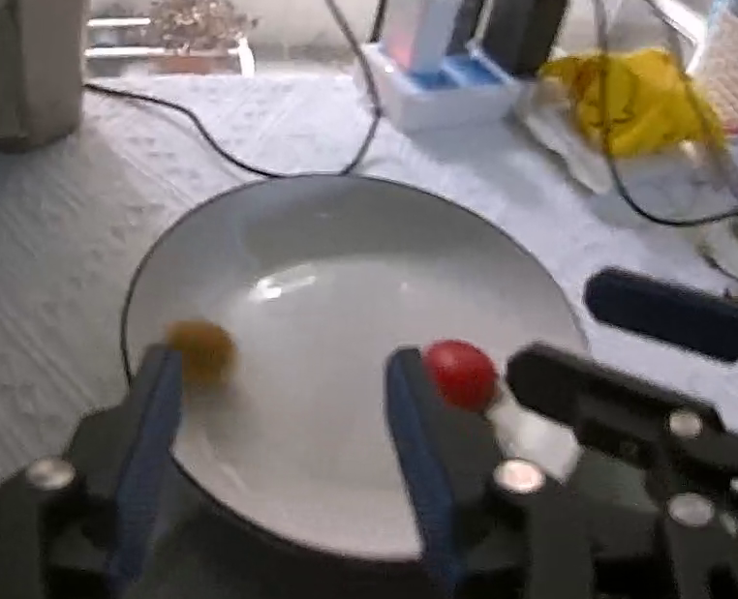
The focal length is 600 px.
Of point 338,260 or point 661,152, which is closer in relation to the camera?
point 338,260

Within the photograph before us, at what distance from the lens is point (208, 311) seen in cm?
22.8

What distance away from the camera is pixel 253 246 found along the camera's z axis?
0.819ft

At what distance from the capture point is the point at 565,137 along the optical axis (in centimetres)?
36.5

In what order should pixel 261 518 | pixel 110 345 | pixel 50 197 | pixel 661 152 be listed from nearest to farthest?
pixel 261 518 < pixel 110 345 < pixel 50 197 < pixel 661 152

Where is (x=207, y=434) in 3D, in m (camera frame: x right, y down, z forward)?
(-0.053, 0.047, 0.193)

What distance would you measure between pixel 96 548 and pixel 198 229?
17.7 cm

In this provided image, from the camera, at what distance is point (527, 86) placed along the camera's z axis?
1.267ft

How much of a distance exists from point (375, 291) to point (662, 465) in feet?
0.55

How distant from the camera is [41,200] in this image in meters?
0.25

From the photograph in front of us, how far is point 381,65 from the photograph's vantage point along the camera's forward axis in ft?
1.18

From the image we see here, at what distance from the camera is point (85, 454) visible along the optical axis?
0.272ft

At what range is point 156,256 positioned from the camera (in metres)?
0.21

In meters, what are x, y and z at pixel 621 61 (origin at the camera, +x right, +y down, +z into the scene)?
(0.177, -0.152, 0.353)

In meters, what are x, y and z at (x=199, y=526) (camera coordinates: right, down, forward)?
(-0.052, 0.076, 0.180)

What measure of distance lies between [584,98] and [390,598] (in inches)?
12.55

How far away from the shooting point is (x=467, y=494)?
0.08 m

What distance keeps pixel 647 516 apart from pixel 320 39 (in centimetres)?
191.6

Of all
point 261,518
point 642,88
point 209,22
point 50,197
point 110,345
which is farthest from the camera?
point 209,22

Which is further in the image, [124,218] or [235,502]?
[124,218]

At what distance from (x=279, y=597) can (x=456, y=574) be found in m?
0.12

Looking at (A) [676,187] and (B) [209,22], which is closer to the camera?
(A) [676,187]

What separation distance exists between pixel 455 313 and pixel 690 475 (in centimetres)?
16.6
